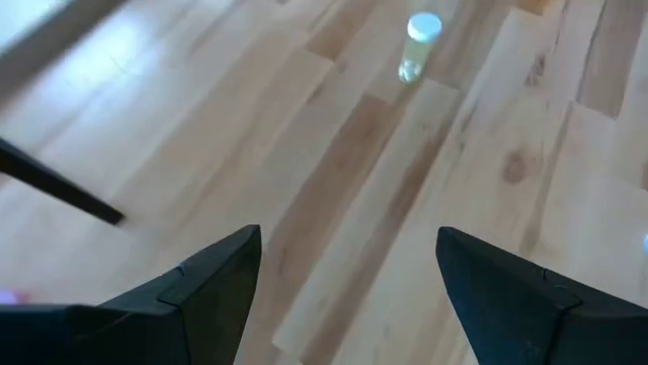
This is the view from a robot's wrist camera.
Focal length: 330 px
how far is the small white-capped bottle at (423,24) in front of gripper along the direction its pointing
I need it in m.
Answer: 0.206
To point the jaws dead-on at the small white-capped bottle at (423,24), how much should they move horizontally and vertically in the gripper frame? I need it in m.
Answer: right by 0.071, up by 0.088
